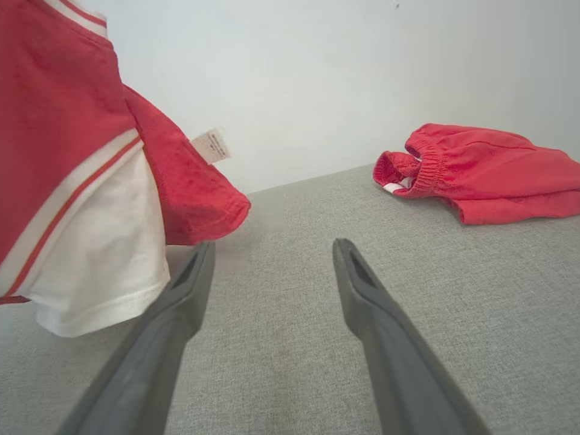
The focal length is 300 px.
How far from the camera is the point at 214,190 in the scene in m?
0.27

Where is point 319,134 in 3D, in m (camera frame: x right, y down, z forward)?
(0.061, -0.166, 0.605)

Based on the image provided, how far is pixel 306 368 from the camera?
18.4cm

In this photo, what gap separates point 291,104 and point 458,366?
52.2 centimetres

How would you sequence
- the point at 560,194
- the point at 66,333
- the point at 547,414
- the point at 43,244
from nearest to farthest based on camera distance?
1. the point at 547,414
2. the point at 43,244
3. the point at 66,333
4. the point at 560,194

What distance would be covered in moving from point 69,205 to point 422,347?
20.7 centimetres

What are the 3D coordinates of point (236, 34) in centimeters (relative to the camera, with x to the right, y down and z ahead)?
(-9.3, -31.8, 53.0)

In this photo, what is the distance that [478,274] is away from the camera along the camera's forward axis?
0.720ft

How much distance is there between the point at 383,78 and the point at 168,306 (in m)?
0.60

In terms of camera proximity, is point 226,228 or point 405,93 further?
point 405,93

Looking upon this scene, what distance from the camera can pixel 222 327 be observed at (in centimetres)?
22.8

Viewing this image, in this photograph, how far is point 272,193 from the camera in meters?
0.44

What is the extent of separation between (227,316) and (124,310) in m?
0.08

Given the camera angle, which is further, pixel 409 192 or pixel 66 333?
pixel 409 192

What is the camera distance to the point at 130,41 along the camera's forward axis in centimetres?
52.4

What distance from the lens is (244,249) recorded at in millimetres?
315

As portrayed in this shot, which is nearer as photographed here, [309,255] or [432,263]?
[432,263]

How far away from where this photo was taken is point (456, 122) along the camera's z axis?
605 mm

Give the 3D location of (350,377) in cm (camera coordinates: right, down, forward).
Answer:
(3.7, 9.8, 17.2)

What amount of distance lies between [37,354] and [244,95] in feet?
1.64

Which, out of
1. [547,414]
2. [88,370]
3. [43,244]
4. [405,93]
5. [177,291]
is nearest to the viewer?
[177,291]

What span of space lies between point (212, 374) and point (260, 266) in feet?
0.36

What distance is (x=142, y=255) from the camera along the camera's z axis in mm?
219
